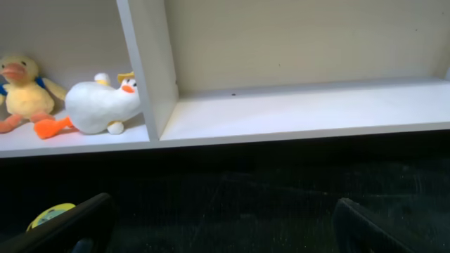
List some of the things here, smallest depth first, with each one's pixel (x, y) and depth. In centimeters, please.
1. white duck plush toy: [95, 107]; 32.4 cm
2. yellow duck plush toy: [26, 95]; 38.7 cm

